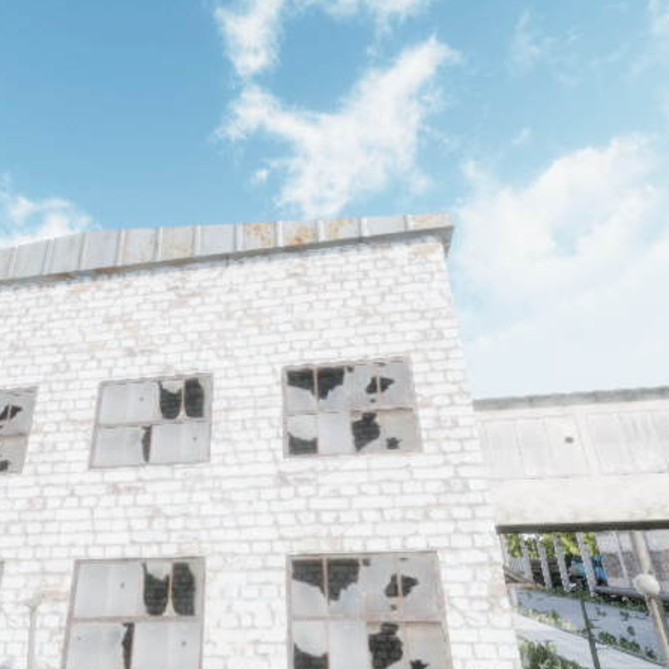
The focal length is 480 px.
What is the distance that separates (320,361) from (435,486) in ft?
11.6

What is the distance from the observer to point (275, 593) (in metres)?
8.96

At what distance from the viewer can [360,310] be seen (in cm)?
1144

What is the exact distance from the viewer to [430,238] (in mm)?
12150

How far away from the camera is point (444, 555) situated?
29.9 feet

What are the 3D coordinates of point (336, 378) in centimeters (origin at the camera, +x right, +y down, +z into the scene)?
(-2, 185, 2030)

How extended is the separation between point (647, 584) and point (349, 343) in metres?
6.59

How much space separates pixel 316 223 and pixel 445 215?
3114 millimetres

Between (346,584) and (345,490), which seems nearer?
(345,490)

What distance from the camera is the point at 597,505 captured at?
11774 mm

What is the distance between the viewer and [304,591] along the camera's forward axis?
56.4 feet

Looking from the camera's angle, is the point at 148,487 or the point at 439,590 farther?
the point at 148,487

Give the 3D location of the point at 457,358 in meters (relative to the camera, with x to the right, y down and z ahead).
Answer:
(2.61, 0.54, 10.77)

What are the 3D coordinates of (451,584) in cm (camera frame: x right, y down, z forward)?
(210, 457, 890)

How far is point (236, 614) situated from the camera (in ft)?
29.0

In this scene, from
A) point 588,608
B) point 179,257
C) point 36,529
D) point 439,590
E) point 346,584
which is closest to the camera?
point 439,590

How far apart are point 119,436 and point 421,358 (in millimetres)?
15193

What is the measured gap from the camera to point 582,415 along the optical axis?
1269 centimetres

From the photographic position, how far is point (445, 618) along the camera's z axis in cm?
871

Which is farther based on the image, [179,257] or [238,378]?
[179,257]

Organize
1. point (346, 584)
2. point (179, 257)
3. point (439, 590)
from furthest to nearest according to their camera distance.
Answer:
point (346, 584), point (179, 257), point (439, 590)

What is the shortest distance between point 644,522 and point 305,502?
8309mm

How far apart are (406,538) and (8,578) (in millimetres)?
8348
